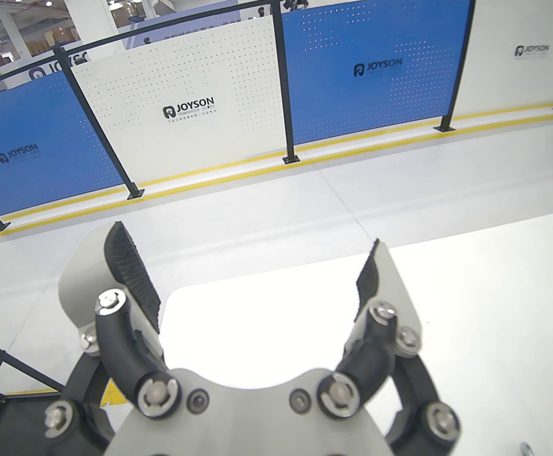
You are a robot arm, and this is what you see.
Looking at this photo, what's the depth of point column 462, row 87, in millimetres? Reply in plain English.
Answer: Relative to the camera, point column 462, row 87 sits at a depth of 2102 mm.
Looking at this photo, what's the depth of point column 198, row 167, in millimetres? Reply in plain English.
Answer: Relative to the camera, point column 198, row 167 sits at a depth of 2115 mm.
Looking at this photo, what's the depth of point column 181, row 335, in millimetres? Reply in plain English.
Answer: Relative to the camera, point column 181, row 335 sits at a depth of 387 mm.
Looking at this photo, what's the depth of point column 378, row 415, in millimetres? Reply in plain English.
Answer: Relative to the camera, point column 378, row 415 sits at a depth of 283 mm.
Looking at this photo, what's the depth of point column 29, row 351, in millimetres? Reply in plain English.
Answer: Relative to the camera, point column 29, row 351 sits at a depth of 1050 mm.
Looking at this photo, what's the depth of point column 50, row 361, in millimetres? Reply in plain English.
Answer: Relative to the camera, point column 50, row 361 sits at a depth of 999 mm.
